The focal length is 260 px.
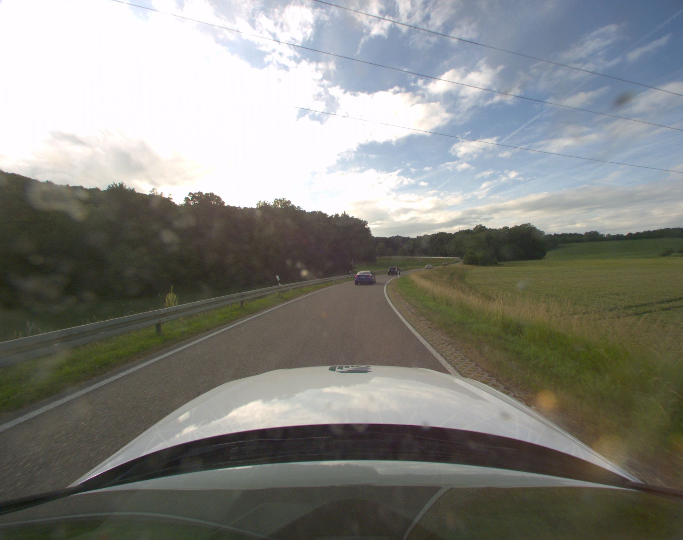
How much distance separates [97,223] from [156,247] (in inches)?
432

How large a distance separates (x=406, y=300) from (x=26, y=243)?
67941 mm

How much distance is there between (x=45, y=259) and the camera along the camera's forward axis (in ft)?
153

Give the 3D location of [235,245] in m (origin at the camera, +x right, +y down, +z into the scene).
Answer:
(-26.53, -5.58, 61.49)

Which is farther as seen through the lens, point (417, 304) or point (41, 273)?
point (41, 273)

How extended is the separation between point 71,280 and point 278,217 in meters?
43.8

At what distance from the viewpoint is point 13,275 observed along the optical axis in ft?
141

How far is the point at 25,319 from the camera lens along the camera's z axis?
123ft

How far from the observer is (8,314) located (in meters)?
41.2

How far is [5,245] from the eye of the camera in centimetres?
4266

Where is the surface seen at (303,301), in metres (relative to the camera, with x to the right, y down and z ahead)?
(-2.12, 1.64, 12.80)

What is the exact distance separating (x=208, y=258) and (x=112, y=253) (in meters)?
21.3

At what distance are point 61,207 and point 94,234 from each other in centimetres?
703

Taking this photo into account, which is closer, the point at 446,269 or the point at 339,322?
the point at 339,322

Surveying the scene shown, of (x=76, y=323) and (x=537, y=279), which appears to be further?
(x=537, y=279)

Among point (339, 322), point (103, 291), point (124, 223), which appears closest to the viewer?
point (339, 322)

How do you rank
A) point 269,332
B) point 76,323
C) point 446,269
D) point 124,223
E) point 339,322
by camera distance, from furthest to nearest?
point 446,269
point 124,223
point 76,323
point 339,322
point 269,332

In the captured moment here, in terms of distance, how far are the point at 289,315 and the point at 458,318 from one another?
547 cm

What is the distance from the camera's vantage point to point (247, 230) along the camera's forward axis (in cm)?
6852

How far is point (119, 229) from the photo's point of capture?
2274 inches

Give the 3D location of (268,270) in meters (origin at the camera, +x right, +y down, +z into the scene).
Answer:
(-20.38, 0.50, 67.05)

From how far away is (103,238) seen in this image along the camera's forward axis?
2058 inches

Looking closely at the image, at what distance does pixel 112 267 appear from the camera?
165 feet
